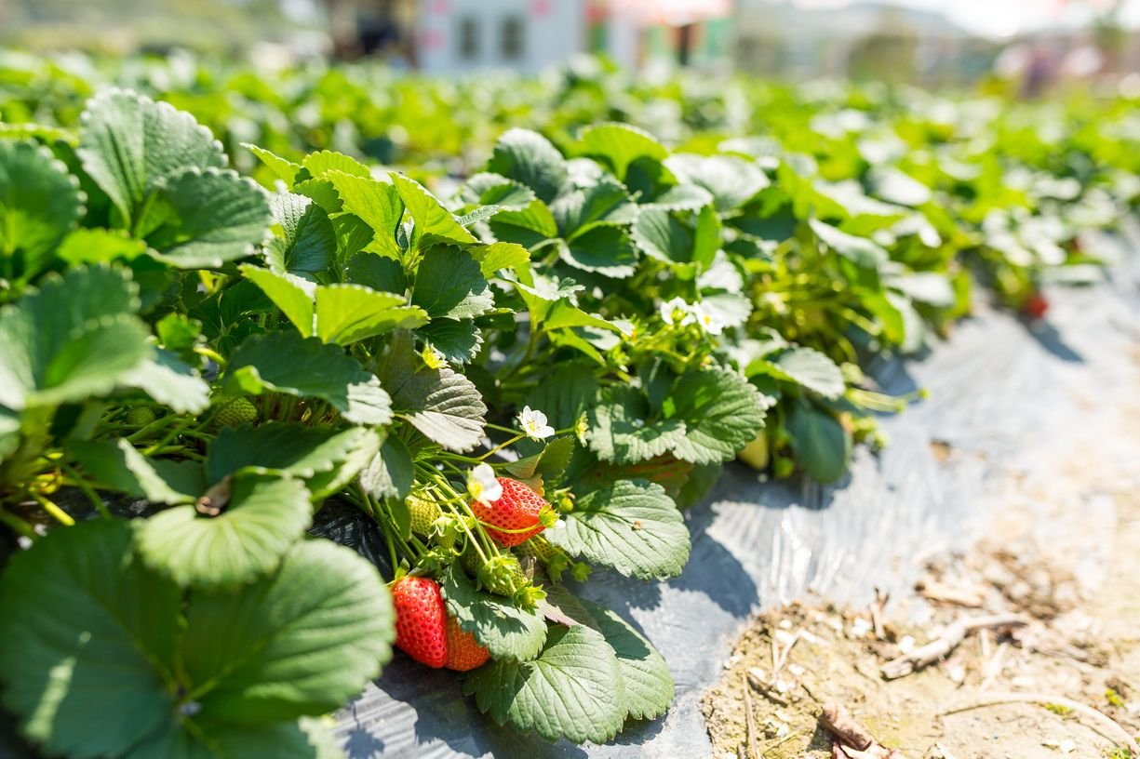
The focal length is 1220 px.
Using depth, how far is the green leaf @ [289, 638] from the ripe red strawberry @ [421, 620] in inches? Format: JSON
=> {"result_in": 3.6}
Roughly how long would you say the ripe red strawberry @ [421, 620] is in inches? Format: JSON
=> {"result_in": 1.4}
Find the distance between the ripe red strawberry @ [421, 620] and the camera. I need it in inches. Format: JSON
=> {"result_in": 18.2}
